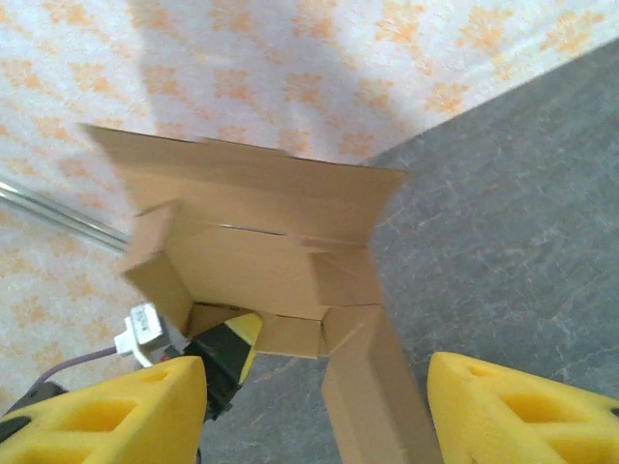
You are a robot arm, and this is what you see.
Looking at this frame, should the TCP go left to align with the paper box seen at [256, 229]? True or false?
Answer: true
how far ahead of the gripper tips is the paper box seen at [256, 229] along its axis
Measure in cm.
Answer: It's 13.7 cm.
